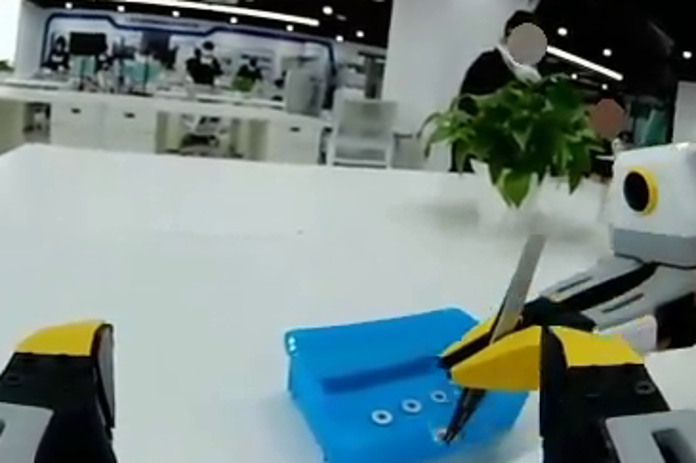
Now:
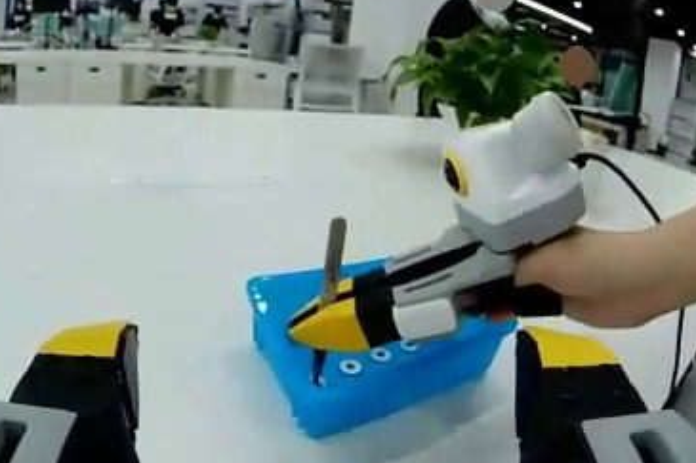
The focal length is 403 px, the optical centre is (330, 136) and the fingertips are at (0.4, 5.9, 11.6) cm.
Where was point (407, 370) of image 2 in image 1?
[437, 421]
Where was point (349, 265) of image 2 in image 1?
[388, 320]
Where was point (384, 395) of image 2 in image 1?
[414, 444]
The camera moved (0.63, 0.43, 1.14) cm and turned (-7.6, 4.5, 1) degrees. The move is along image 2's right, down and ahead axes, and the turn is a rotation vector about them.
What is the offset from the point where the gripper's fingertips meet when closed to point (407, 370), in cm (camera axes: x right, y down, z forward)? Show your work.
In image 1: (437, 421)
Lens distortion: too large to triangulate
Depth by eye ≈ 20.5 cm
Right of the camera ≈ 4.5 cm
Down from the camera ≈ 13.8 cm
Offset = (right, down, depth) - fingertips = (4.5, 13.8, 20.5) - (0.4, 5.9, 11.6) = (4.1, 7.9, 8.9) cm
If I closed now, would that point be between the fingertips? no
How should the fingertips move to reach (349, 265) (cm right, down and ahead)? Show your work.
In image 1: (388, 320)
Lens distortion: too large to triangulate
Depth by eye ≈ 31.6 cm
Right of the camera ≈ 1.6 cm
Down from the camera ≈ 10.6 cm
Offset = (right, down, depth) - fingertips = (1.6, 10.6, 31.6) - (0.4, 5.9, 11.6) = (1.2, 4.7, 20.0) cm
If I closed now, would that point be between the fingertips? no
